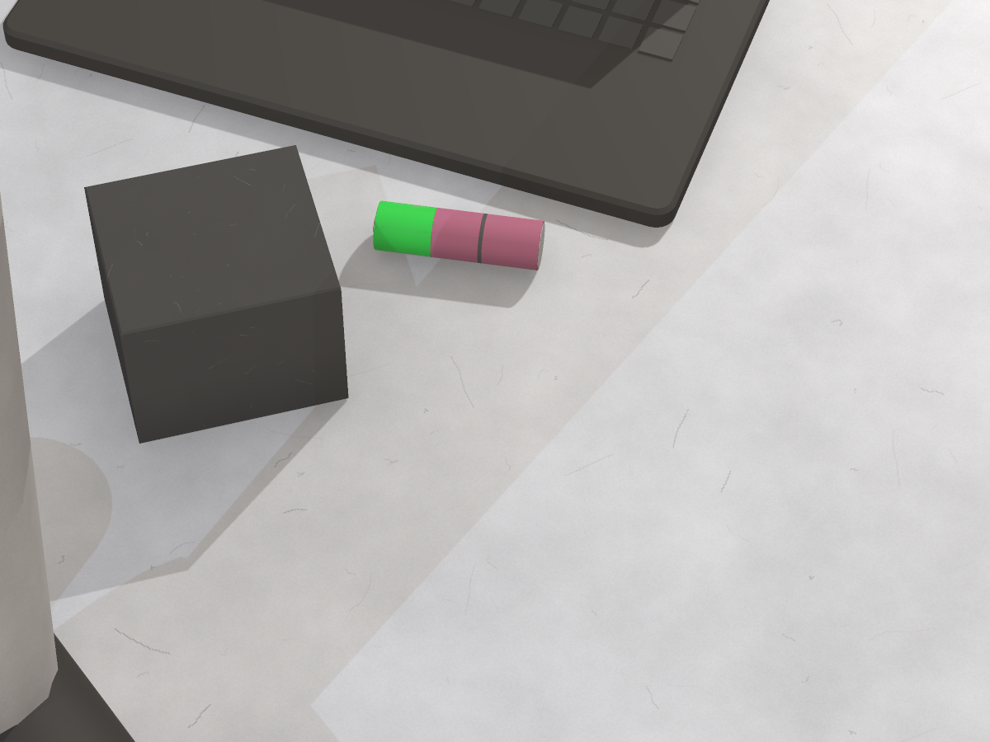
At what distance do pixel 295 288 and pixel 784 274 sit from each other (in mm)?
221

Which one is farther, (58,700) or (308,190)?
(308,190)

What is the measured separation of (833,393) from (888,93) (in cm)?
17.2

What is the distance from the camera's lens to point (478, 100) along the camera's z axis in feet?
3.753

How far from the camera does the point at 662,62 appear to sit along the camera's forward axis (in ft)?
3.801

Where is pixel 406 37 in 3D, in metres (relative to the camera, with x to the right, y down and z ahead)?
(-0.040, -0.149, 1.167)

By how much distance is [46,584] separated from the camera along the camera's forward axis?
767 millimetres

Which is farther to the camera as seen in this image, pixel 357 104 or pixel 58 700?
pixel 357 104

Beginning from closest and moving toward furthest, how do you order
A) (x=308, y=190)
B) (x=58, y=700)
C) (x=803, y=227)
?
(x=58, y=700), (x=308, y=190), (x=803, y=227)

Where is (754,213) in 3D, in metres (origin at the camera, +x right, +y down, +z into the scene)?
(0.111, -0.067, 1.120)

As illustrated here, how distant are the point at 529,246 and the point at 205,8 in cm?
20.6

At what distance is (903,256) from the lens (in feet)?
3.627

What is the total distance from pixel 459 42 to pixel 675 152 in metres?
0.115

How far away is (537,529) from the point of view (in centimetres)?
102.0

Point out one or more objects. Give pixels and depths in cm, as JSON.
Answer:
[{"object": "battery", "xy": [459, 235], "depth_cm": 108.8}]

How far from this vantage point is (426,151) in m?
1.128

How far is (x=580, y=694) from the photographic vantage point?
38.35 inches

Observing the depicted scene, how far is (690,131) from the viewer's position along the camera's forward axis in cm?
113.3
